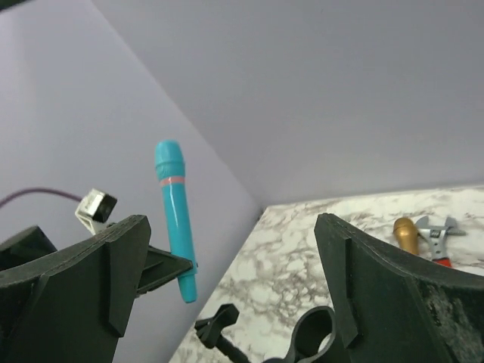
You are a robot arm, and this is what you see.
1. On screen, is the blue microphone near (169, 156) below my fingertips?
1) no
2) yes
1)
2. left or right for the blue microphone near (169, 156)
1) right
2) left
2)
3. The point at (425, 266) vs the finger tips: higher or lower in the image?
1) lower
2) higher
1)
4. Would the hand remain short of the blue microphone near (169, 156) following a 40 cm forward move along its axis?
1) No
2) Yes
1)
